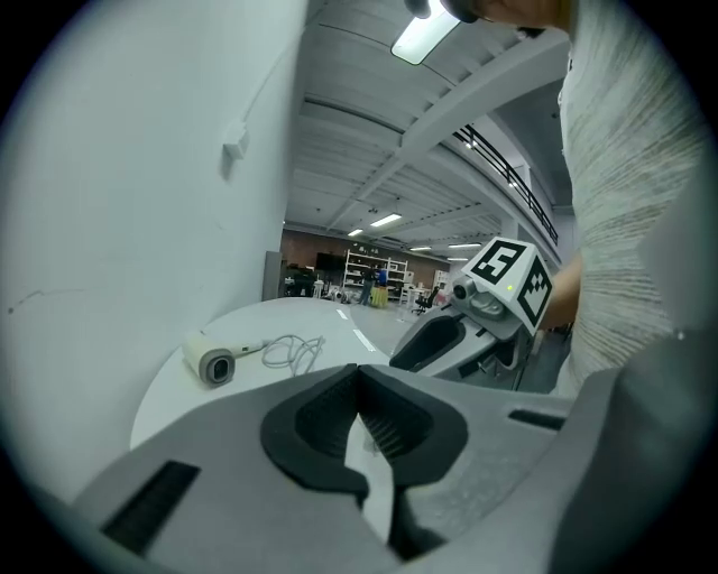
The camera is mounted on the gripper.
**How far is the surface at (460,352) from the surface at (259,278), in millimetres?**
Straight line: 1374 millimetres.

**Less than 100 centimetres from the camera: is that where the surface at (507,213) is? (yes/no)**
no

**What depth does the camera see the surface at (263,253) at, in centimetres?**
Depth: 121.5 centimetres.

